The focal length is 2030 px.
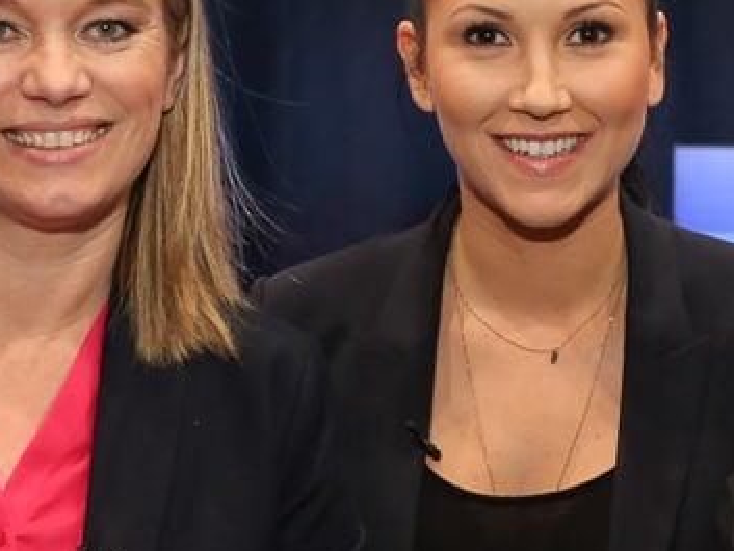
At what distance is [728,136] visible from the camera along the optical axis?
198 inches

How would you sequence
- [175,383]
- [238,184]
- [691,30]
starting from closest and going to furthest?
[175,383]
[238,184]
[691,30]

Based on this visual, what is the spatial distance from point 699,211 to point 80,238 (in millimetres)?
2636

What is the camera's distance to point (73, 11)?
8.42 feet

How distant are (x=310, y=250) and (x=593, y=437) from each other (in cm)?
223

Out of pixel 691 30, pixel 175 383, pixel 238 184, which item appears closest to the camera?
pixel 175 383

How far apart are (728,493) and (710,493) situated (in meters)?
0.30

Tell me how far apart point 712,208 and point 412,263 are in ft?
6.69

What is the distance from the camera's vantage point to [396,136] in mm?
5128

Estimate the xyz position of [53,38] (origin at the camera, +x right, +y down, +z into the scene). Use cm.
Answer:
(-39, -30, 256)

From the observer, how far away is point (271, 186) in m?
5.19

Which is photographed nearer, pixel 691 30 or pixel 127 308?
pixel 127 308

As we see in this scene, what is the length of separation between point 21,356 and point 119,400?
0.15 m

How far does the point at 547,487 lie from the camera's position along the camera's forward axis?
3016 millimetres

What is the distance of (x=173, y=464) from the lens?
8.59ft

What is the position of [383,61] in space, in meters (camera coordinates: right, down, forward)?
(0.04, -0.54, 5.11)

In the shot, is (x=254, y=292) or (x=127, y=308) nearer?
(x=127, y=308)

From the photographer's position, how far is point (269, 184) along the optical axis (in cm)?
519

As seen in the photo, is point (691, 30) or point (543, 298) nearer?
point (543, 298)

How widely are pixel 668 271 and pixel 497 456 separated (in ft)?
1.31

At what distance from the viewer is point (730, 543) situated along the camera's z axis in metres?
2.59

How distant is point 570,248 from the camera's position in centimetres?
315

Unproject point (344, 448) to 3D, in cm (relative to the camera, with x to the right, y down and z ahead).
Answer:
(-3, 26, 302)
